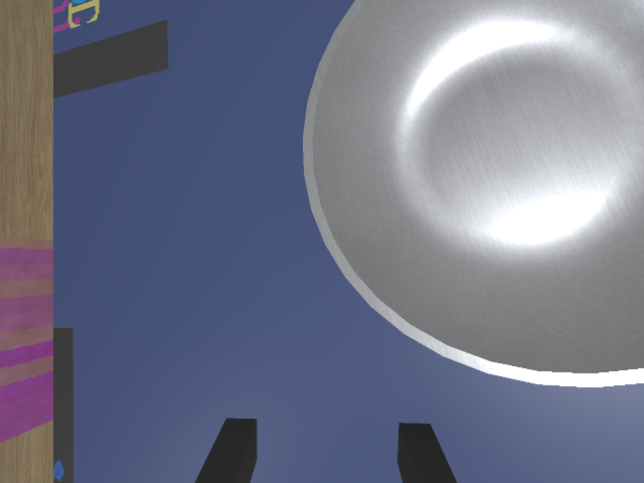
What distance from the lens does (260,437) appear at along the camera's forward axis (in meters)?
0.128

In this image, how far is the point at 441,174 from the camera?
11.0cm

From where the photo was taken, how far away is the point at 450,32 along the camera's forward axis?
10.6 cm

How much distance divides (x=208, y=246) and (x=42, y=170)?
1.722 metres

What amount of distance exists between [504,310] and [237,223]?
0.097 metres

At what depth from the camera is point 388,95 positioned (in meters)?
0.110

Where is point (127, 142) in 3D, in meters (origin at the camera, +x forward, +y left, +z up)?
(0.154, 0.088, 0.045)

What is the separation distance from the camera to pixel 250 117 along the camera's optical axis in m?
0.136

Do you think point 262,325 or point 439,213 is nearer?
point 439,213

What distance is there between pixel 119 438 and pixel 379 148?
0.532ft

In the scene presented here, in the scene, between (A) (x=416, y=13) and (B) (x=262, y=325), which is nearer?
(A) (x=416, y=13)

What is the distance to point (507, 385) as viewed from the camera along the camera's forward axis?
0.344ft

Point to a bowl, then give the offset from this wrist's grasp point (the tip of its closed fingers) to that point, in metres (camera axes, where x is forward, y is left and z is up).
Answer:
[489, 179], offset (-0.005, -0.050, 0.084)

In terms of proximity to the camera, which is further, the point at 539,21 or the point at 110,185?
the point at 110,185

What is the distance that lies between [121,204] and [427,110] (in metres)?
0.135

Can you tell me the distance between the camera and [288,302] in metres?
0.127

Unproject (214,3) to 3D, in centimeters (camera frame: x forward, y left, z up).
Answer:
(14.3, 4.5, 10.1)

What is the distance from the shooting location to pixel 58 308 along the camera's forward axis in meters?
0.161
